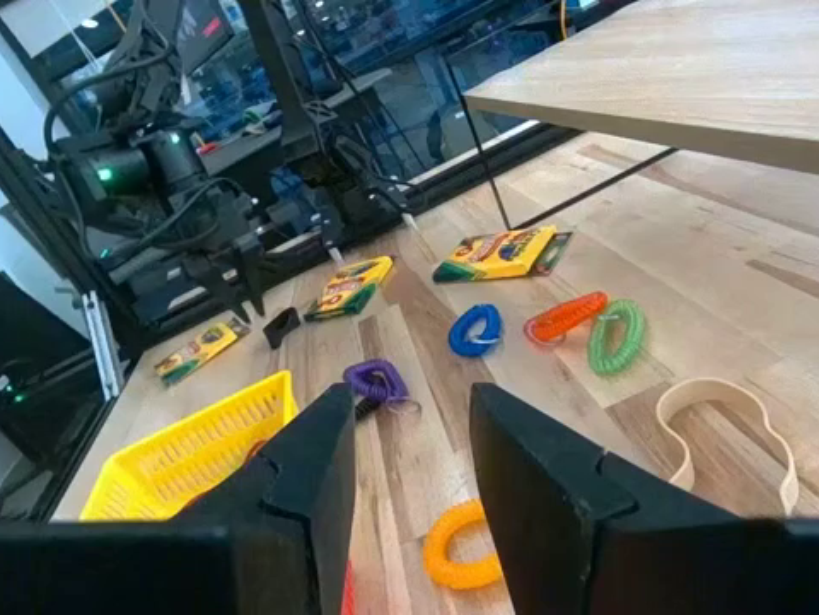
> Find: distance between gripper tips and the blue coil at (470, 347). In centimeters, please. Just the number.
30
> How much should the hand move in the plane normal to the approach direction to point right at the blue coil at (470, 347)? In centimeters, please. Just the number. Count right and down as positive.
[6, 11]
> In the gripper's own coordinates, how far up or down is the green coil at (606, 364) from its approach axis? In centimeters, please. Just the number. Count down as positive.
9
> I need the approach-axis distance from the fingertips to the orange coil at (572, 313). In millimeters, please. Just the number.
258
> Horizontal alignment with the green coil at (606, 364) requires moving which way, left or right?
right
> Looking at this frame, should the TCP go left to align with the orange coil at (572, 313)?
Nope.
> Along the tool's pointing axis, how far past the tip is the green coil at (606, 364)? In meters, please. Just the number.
0.20
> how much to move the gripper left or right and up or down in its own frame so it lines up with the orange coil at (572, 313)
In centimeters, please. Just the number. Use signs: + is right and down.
[12, 8]
